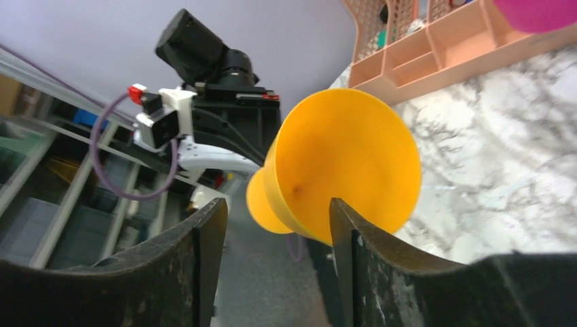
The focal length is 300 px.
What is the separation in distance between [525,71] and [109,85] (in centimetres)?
84.9

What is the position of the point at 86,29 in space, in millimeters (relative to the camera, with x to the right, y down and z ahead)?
(-447, -298, 641)

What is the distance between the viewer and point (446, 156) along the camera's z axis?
0.46 metres

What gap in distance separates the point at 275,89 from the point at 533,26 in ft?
2.09

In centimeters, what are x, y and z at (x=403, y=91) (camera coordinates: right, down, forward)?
(21.1, -13.6, 54.4)

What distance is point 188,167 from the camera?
63.9 centimetres

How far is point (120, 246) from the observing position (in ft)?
7.02

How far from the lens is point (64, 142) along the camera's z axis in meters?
2.30

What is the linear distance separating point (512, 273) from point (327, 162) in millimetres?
183

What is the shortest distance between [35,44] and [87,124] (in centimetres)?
194.3

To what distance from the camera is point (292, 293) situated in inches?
23.68

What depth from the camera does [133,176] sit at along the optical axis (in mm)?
2491

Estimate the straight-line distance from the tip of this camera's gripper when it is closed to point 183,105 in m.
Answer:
0.23

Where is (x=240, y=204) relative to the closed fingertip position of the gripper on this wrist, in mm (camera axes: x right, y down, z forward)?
(-153, 104, 792)

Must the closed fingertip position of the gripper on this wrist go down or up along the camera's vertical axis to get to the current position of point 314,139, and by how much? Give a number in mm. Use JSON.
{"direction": "up", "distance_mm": 37}

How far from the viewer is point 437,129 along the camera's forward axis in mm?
490

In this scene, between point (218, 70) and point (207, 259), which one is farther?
point (218, 70)

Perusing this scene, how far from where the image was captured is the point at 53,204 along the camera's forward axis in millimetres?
1984

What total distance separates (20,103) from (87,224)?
87.2 cm

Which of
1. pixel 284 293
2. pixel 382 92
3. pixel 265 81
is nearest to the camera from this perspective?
pixel 382 92

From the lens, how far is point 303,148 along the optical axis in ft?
0.68

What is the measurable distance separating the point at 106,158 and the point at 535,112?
2.76 meters

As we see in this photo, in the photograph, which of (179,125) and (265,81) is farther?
(265,81)

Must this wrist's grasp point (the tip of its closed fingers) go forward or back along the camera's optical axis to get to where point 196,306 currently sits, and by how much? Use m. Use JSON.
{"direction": "back", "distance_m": 0.052}

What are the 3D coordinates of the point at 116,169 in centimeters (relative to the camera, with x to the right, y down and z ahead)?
(-144.2, 3.3, 243.5)

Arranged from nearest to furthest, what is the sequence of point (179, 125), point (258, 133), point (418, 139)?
1. point (258, 133)
2. point (179, 125)
3. point (418, 139)

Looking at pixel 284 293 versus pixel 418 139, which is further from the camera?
pixel 284 293
